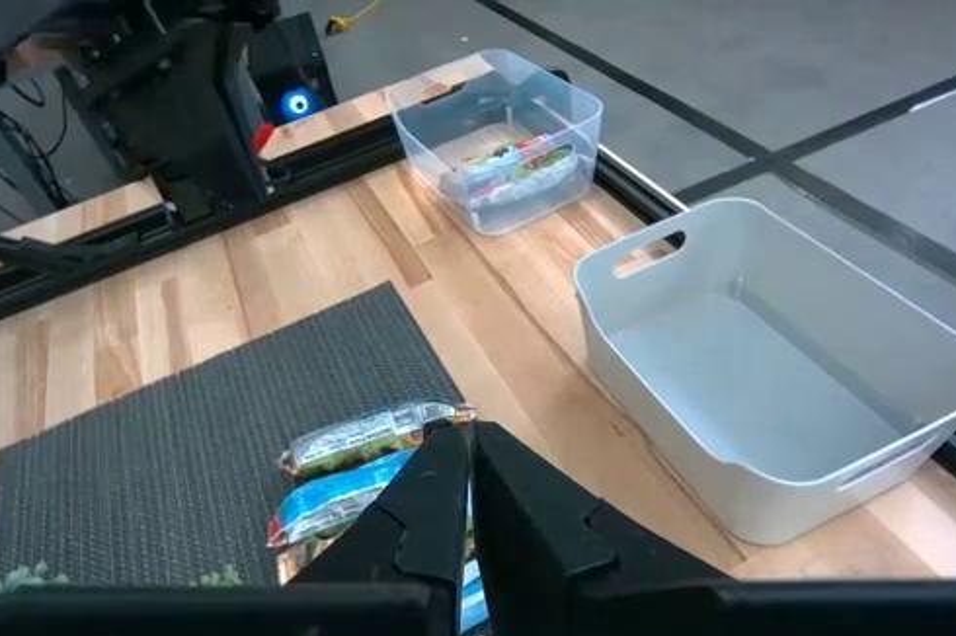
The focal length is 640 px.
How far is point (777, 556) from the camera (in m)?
0.34
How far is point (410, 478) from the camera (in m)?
0.08
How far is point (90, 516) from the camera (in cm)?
45.4
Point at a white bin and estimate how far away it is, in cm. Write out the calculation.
Location: (796, 383)
Edges: (662, 451), (849, 264)
Size in the image = sqrt((849 - 662)**2 + (451 - 264)**2) = 264 px
Physical size ~ 15.5 cm
Depth = focal length * physical size / size in the image = 640 * 15.5 / 264 = 37.6 cm
